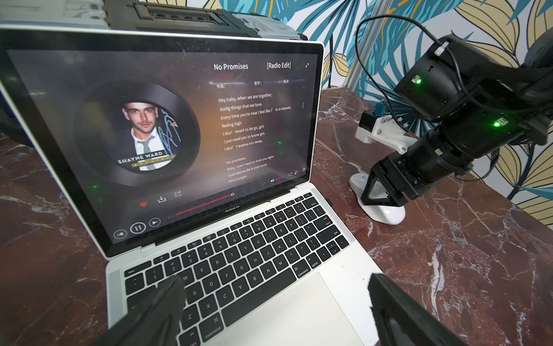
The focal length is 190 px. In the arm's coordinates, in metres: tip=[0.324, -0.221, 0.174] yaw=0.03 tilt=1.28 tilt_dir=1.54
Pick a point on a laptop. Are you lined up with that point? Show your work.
Laptop: at (170, 125)
Where the gripper would land if lowered vertically: (245, 337)
Error right in the picture ≈ -0.107 m
Error up in the picture ≈ 0.140 m
Picture right, in the arm's axes = (cos(yaw), sin(yaw)) = (cos(0.03), sin(0.03)) = (1.000, 0.030)
Picture up, in the arm's axes = (-sin(yaw), cos(yaw)) = (-0.030, 1.000)
Move = error right × picture right + error up × picture up = -0.107 × (1.000, 0.030) + 0.140 × (-0.030, 1.000) = (-0.111, 0.137) m
Goal = tip + move = (0.324, -0.221) + (-0.111, 0.137) = (0.213, -0.084) m
Length of the move = √((-0.111)² + 0.137²) = 0.176 m
Lined up (within 0.02 m)? 0.176 ≥ 0.02, so no
